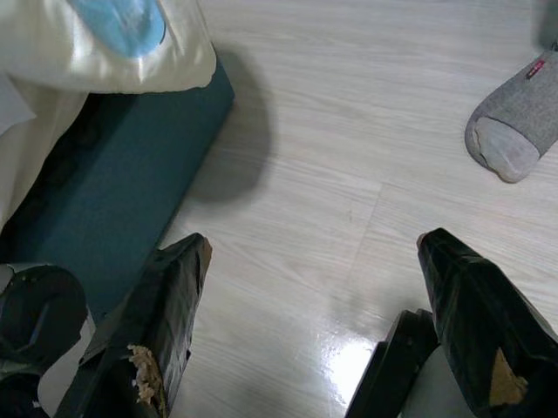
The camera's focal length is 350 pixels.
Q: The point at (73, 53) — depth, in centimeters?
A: 24.9 centimeters.
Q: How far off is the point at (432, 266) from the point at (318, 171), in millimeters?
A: 483 millimeters.
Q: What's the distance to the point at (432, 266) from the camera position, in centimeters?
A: 9.5 centimeters.
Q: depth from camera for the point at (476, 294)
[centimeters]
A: 7.4 centimeters.
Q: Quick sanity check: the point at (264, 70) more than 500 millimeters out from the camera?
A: Yep.
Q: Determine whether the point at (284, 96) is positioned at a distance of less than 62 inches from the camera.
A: Yep.
